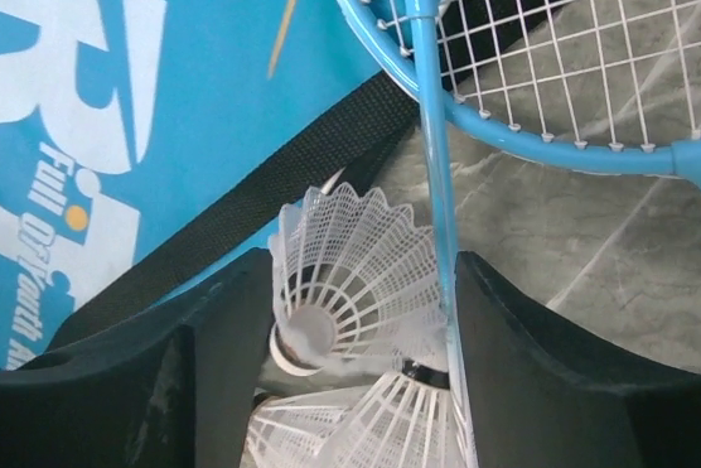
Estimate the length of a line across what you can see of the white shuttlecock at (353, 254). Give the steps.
True size ≈ 6.1 cm
Opposite edges: (352, 189), (357, 372)
Size in the image = √((357 - 352)² + (372 - 189)²) = 183 px
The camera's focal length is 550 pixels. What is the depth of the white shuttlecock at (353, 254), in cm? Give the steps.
Distance from the camera = focal length × true size / size in the image = 550 × 6.1 / 183 = 18.3 cm
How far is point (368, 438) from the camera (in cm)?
18.5
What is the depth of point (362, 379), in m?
0.199
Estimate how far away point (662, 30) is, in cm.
15.6
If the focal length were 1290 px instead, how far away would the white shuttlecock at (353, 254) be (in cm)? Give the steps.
Distance from the camera = focal length × true size / size in the image = 1290 × 6.1 / 183 = 43.0 cm
